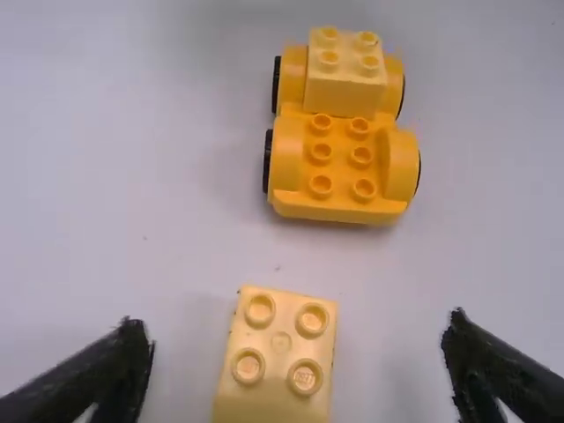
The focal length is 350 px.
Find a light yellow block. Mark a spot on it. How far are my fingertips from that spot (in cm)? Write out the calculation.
Where the fingertips would meet: at (291, 339), depth ≈ 9.5 cm
Light yellow block: at (275, 381), depth ≈ 9.7 cm
Ahead = object depth − fingertip depth = 9.7 − 9.5 = 0.2 cm
Right of the fingertips ≈ -0.4 cm
Down from the fingertips ≈ 1.2 cm
Total distance = √(ahead² + right² + down²) = √(0.2² + (-0.4)² + 1.2²) = 1.3 cm
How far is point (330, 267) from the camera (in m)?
0.14
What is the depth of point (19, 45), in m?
0.19
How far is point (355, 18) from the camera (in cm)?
23.2
